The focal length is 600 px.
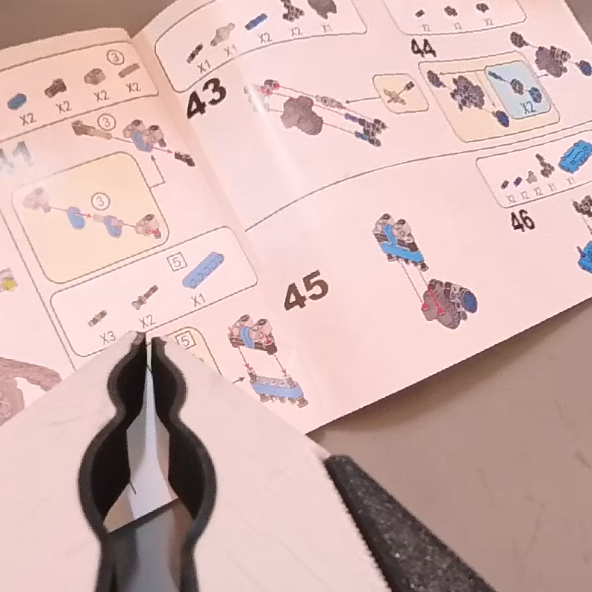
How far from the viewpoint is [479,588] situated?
0.251 ft

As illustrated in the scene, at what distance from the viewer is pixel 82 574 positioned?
6.6 centimetres

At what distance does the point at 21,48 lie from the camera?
6.13 inches

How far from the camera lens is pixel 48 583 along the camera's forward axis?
0.064 meters

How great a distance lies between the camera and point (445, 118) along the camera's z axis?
0.222 metres

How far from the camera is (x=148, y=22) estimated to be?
19.6cm

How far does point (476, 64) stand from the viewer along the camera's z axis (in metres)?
0.247

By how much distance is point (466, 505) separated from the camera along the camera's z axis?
0.583ft
